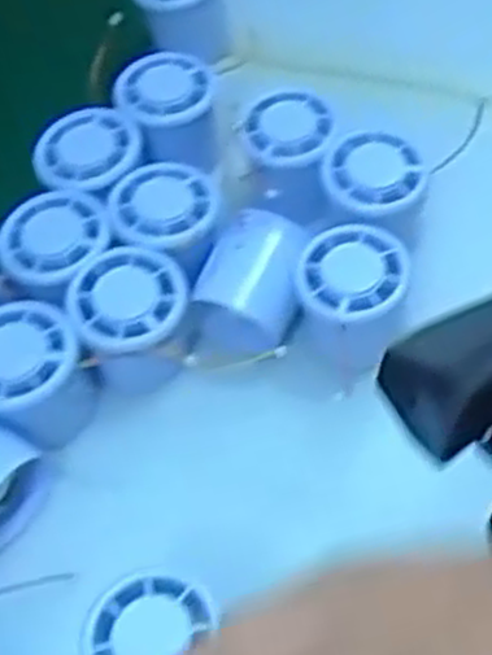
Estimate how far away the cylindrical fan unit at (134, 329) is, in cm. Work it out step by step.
Edge pixels: (126, 245), (126, 394)
Actual size ≈ 7.4 cm
Size in pixels = 394 - 245 = 149 px
Focal length ≈ 1000 px
Distance = focal length · actual size / size in pixels = 1000 · 7.4 / 149 = 49.7 cm
